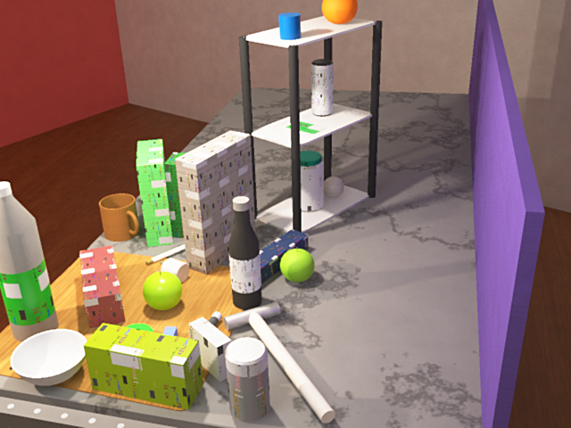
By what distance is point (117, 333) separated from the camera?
1102 millimetres

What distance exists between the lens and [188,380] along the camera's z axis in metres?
1.059

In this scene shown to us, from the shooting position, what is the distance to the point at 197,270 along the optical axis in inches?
57.09

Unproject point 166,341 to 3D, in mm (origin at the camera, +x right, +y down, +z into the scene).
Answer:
(-197, 210, 1083)

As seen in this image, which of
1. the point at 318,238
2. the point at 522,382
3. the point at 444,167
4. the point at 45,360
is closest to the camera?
the point at 45,360

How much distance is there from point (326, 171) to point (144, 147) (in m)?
0.534

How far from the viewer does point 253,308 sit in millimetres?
1278

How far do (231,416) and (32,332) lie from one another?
0.439 m

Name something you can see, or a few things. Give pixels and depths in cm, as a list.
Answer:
- card [310,127]: 158.3 cm
- hammer [281,355]: 115.6 cm
- box [153,193]: 150.0 cm

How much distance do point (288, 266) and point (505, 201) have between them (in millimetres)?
524

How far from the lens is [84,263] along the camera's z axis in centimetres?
136.0

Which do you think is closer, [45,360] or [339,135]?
[45,360]

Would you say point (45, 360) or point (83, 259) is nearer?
point (45, 360)

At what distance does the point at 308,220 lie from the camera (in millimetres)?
1646

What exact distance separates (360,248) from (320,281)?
16.7 cm

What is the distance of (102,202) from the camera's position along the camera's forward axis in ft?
5.229

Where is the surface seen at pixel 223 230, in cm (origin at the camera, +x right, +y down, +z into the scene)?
(-13.7, 3.7, 145.6)

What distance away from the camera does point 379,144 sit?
82.66 inches
